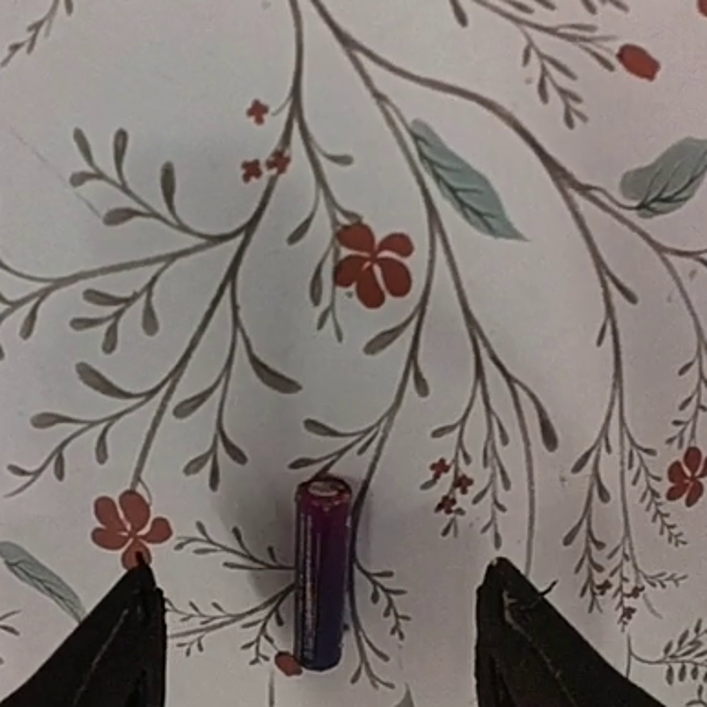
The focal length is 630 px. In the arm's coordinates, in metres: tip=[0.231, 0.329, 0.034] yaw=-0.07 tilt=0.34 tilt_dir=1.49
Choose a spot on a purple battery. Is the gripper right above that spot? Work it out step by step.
Purple battery: at (321, 497)
Going straight down, the gripper lands at: (317, 542)
Offset right in the picture ≈ 0.000 m
Offset up in the picture ≈ 0.009 m
Picture right, in the arm's axes = (cos(yaw), sin(yaw)) = (cos(-0.07), sin(-0.07)) = (0.998, -0.070)
Picture up, in the arm's axes = (-sin(yaw), cos(yaw)) = (0.070, 0.998)
Move = offset right * picture right + offset up * picture up = 0.000 * (0.998, -0.070) + 0.009 * (0.070, 0.998) = (0.001, 0.009) m
New position = tip + move = (0.231, 0.329) + (0.001, 0.009) = (0.232, 0.338) m
Length of the move = sqrt(0.001^2 + 0.009^2) = 0.009 m
Lined up (within 0.02 m)? 0.009 < 0.02, so yes
